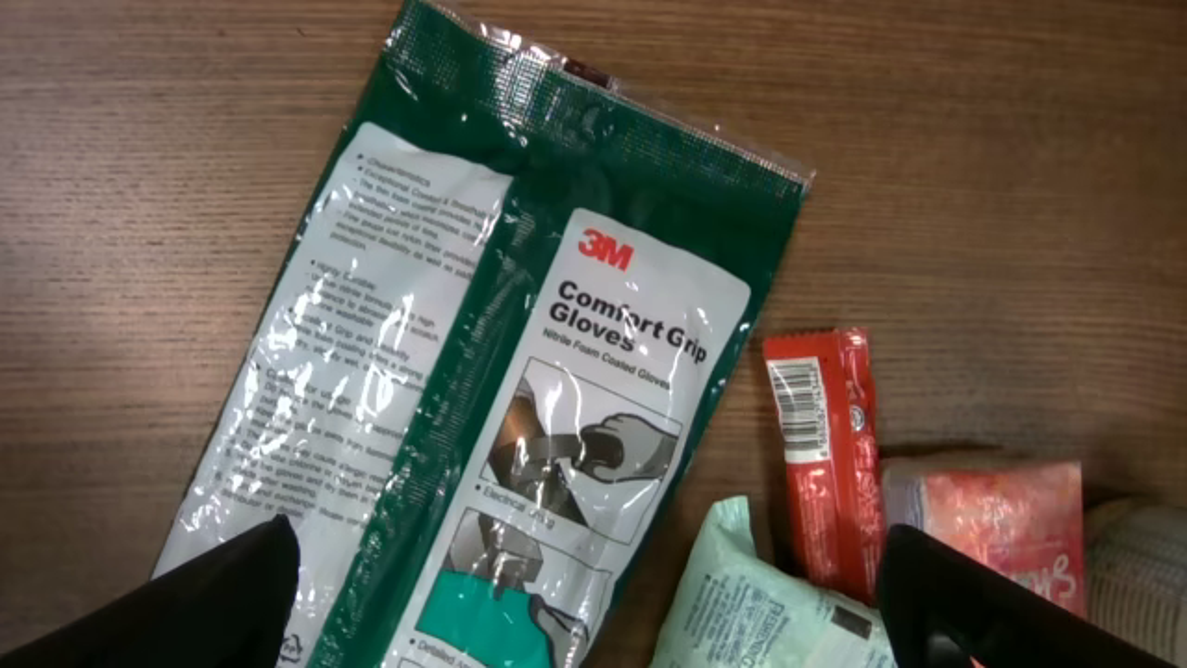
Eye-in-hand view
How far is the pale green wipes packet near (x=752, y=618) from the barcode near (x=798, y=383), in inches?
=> 2.8 inches
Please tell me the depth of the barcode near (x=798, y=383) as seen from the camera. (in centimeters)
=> 18.7 centimeters
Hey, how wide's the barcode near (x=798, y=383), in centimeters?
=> 1.5 centimeters
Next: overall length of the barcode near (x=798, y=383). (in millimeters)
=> 31 millimeters
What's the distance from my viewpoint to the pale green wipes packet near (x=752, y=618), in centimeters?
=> 15.9 centimeters
